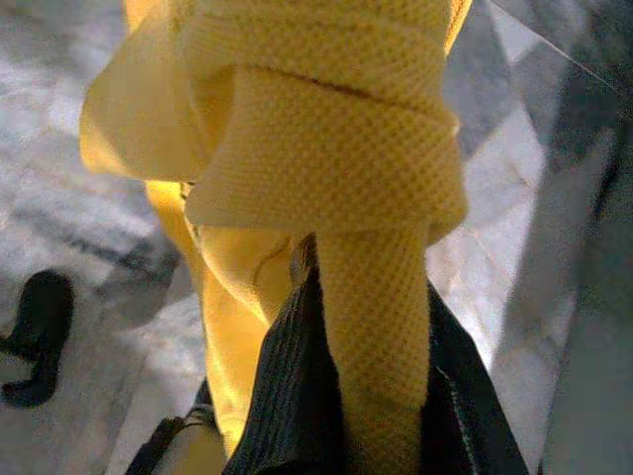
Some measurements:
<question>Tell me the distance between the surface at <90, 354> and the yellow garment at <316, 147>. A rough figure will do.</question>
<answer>69 centimeters.</answer>
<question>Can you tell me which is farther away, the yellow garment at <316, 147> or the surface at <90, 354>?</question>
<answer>The surface at <90, 354>.</answer>
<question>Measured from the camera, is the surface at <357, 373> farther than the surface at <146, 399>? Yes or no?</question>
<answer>No.</answer>
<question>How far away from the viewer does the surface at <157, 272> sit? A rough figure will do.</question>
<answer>65 centimeters.</answer>
